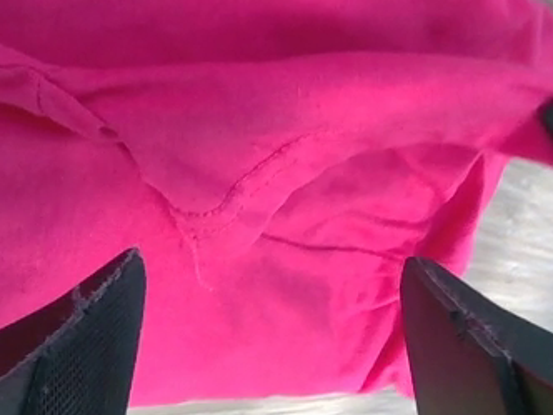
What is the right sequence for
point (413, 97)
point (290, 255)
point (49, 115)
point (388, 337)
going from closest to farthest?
point (49, 115)
point (413, 97)
point (290, 255)
point (388, 337)

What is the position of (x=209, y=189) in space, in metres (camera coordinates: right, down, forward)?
(-0.018, -0.005, 0.177)

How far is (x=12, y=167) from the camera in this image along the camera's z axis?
16.0cm

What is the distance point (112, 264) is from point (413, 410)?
0.284 metres

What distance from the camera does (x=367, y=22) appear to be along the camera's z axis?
209 millimetres

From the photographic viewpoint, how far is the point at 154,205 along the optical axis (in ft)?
0.608

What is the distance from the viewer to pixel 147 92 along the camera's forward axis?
164mm

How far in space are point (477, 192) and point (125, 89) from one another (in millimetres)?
166

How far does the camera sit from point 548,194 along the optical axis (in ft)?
1.227

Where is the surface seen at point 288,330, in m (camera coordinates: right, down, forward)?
(0.005, 0.046, 0.246)

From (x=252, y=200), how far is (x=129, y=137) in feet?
0.128

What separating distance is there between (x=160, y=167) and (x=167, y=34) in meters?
0.036

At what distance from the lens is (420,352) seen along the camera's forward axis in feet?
0.432

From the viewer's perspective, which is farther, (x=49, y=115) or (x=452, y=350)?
(x=49, y=115)

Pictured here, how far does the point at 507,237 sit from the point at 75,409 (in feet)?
1.004

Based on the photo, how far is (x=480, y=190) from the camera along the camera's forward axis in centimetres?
27.2

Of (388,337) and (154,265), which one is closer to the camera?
(154,265)

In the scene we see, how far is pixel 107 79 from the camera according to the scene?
15.9 centimetres

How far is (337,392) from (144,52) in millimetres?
201

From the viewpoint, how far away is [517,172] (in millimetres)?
340

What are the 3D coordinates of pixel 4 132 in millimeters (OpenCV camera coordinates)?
(-65, -18, 157)

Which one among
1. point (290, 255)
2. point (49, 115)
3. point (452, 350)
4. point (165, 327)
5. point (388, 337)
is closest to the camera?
point (452, 350)

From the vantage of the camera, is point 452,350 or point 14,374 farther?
point 452,350
